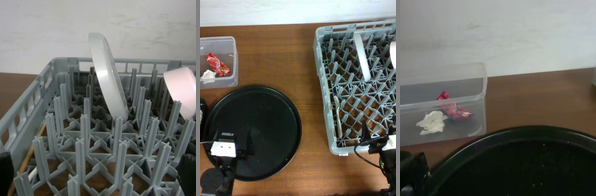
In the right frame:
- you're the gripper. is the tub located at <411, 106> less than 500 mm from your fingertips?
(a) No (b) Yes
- (b)
